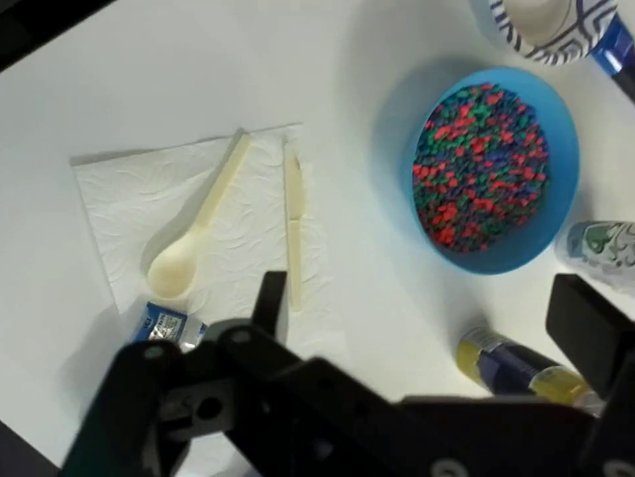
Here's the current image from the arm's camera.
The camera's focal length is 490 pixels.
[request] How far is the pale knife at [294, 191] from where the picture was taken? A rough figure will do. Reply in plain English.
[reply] Around 0.41m.
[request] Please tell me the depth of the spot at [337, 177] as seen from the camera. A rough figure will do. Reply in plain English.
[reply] The spot at [337, 177] sits about 0.43m away.
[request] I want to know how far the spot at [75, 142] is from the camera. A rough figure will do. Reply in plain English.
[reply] Maybe 0.36m.
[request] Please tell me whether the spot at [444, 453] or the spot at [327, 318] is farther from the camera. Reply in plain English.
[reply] The spot at [327, 318] is the more distant one.
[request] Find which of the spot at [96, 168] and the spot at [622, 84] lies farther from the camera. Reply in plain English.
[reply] The spot at [622, 84] is deeper.
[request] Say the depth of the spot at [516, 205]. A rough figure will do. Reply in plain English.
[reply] Roughly 0.45m from the viewpoint.
